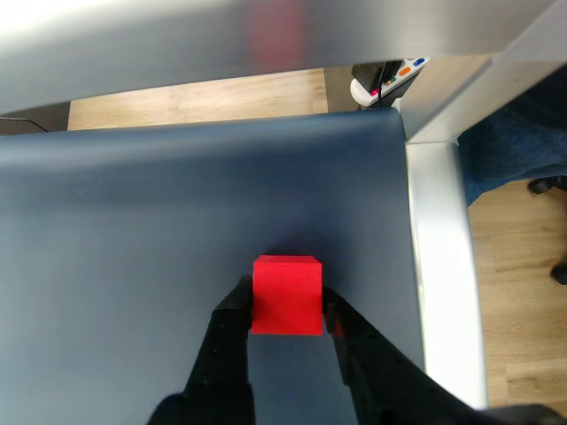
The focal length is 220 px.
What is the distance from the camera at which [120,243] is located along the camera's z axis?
0.16 metres

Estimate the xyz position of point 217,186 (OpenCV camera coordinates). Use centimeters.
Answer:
(-4.3, -1.9, 15.8)

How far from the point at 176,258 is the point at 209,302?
0.131 ft

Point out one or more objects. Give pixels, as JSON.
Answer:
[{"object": "red cube", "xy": [286, 295]}, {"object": "wooden floor", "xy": [523, 293]}, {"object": "pale metal frame rail", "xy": [438, 266]}]

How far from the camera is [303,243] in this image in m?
0.16

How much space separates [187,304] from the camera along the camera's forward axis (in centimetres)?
15.8

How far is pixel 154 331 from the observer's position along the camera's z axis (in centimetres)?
15.9

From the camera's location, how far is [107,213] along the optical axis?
161 millimetres

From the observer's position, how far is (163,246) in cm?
15.9

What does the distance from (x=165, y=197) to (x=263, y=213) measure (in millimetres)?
73

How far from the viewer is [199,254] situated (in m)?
0.16

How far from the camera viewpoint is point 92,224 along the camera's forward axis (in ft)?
0.53

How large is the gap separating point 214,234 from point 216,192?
0.03m

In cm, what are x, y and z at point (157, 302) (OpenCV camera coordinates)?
(-8.7, 6.6, 15.9)
